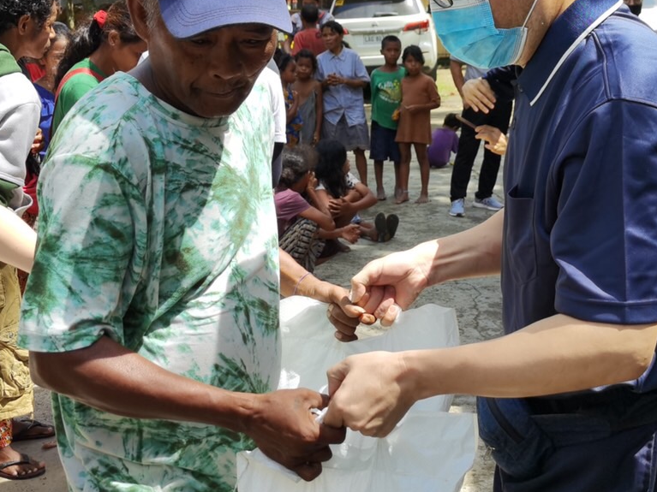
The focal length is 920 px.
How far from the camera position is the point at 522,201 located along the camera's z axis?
5.26 ft

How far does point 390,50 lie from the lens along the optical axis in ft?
31.5

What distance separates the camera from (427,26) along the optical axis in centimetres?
1415

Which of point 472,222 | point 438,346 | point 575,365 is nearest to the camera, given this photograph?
point 575,365

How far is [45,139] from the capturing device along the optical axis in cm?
474

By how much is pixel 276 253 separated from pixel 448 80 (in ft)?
52.0

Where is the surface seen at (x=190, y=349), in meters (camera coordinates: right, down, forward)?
(-0.24, 0.18, 1.63)

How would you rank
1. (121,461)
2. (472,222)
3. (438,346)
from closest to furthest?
(121,461) < (438,346) < (472,222)

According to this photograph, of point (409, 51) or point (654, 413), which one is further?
point (409, 51)

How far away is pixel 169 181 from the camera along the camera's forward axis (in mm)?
1591

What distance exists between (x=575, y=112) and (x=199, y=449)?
2.89 feet

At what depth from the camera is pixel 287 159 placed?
6.29 meters

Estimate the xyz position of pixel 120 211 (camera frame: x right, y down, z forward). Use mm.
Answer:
(-334, -54, 1491)

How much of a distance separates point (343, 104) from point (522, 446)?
7.84 meters

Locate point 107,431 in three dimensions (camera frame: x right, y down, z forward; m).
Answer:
(-0.39, 0.33, 1.62)

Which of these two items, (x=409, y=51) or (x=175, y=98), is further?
(x=409, y=51)

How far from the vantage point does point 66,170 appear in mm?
1478

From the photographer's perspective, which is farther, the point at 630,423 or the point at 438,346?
the point at 438,346

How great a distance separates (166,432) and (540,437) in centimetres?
67

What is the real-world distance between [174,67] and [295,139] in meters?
7.20

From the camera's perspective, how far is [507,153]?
1766 mm

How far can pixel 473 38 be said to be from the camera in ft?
5.48

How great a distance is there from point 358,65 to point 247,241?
8039 mm
